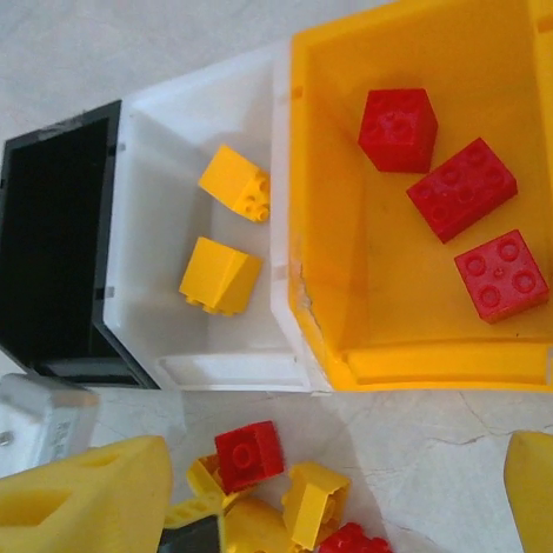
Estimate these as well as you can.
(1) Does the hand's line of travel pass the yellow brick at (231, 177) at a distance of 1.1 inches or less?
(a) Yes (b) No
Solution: (b)
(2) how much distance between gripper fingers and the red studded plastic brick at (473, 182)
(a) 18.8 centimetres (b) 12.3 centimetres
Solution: (a)
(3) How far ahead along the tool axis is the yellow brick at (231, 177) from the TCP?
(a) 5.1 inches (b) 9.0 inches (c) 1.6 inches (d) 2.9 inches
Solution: (b)
